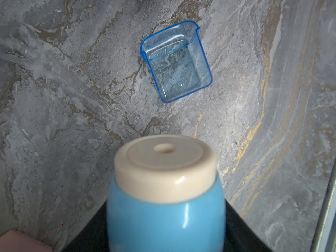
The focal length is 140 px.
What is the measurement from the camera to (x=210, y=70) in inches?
5.83

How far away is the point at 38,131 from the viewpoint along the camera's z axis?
15.4 cm

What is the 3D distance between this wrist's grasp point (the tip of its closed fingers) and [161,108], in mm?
84

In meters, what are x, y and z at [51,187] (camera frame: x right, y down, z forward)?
(-0.129, 0.064, 0.159)

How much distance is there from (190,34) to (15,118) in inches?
8.18

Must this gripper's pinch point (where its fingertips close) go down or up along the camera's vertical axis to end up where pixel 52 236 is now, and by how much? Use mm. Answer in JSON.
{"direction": "down", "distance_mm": 69}

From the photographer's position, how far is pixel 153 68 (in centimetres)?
14.8

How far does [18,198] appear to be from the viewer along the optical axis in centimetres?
16.0

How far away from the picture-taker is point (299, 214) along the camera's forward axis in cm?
15.9

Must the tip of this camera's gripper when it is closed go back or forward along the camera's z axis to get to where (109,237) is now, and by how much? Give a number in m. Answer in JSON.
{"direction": "back", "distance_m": 0.031}

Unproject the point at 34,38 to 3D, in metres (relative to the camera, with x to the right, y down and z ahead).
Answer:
(-0.143, -0.088, 0.146)

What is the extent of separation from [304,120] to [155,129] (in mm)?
162

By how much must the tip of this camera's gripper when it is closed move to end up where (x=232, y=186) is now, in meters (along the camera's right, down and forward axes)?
(0.071, 0.016, 0.060)

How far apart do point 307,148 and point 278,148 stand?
0.031 meters

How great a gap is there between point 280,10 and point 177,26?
4.33 inches

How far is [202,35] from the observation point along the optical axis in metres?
0.145

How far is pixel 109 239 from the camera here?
67 mm

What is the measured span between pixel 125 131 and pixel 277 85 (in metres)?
0.171

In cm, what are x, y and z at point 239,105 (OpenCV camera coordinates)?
(7.8, -2.1, 15.1)

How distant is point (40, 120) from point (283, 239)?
0.293 m

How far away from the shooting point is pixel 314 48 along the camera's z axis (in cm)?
14.6

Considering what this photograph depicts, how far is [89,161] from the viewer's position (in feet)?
0.513
